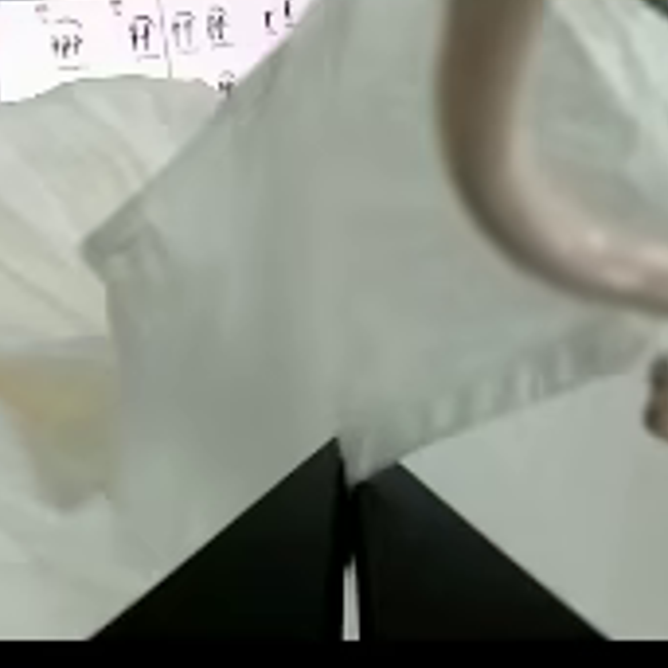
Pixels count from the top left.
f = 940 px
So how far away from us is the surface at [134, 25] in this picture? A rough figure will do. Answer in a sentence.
The depth of the surface at [134, 25] is 0.37 m.
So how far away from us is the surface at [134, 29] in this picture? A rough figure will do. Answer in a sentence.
The depth of the surface at [134, 29] is 0.37 m.
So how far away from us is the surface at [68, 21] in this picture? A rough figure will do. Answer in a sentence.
The depth of the surface at [68, 21] is 0.35 m.
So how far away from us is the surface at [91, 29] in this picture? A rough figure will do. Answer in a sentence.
The depth of the surface at [91, 29] is 0.36 m.
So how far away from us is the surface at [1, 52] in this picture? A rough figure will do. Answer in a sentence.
The depth of the surface at [1, 52] is 0.34 m.
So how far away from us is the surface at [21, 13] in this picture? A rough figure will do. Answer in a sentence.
The depth of the surface at [21, 13] is 0.35 m.
